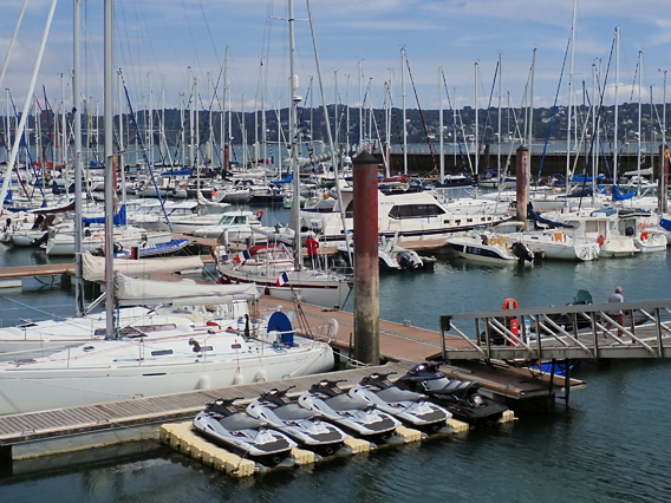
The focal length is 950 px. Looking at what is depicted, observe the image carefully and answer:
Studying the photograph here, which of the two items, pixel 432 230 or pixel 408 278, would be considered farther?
pixel 432 230

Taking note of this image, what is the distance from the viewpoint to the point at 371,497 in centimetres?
1857

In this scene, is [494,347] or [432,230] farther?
[432,230]

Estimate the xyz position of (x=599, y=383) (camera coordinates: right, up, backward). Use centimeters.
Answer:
(745, -372, -2676)

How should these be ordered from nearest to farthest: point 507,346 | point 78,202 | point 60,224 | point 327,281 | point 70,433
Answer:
point 70,433, point 507,346, point 78,202, point 327,281, point 60,224

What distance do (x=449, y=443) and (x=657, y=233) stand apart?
131 feet

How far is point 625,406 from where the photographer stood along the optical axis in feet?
80.3

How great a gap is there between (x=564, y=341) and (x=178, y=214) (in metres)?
47.1

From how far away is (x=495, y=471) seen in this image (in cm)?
1983

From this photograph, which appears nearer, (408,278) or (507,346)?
(507,346)

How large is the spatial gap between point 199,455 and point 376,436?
153 inches

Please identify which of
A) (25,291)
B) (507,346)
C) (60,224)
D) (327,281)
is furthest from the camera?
(60,224)

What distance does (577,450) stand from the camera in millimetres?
21006

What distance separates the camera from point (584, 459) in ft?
67.1

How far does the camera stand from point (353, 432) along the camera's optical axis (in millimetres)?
20842

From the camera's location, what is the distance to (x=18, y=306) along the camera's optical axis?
39.6 metres

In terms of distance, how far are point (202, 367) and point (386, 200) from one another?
3511 centimetres

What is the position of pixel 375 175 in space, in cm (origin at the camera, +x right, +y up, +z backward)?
(102, 197, -2448)

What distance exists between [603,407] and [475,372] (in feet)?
11.2

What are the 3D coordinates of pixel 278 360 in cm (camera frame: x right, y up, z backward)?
(-147, -281, -2436)

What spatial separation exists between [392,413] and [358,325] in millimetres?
4290

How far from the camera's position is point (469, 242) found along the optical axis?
53666 mm

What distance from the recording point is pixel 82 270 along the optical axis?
29.2 metres
